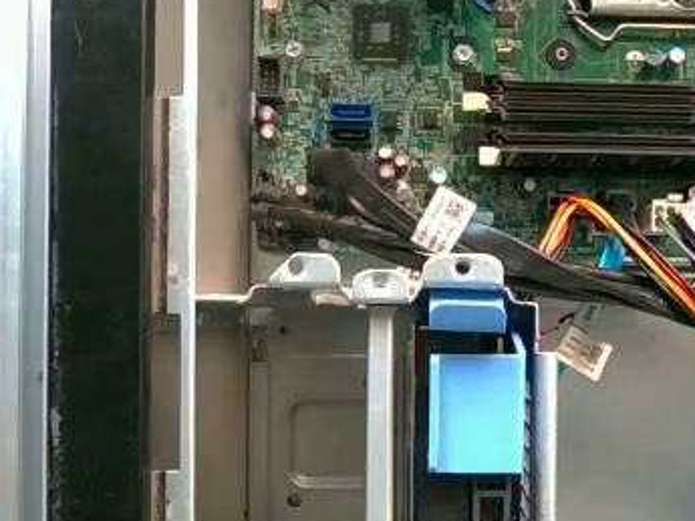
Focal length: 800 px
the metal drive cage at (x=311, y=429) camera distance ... 12.8 inches
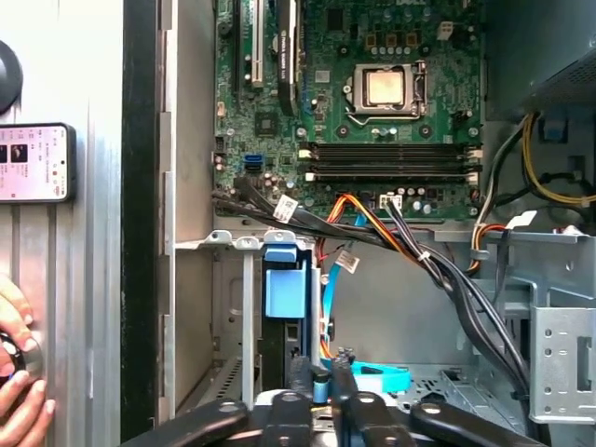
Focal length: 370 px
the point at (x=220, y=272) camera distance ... 14.1 inches
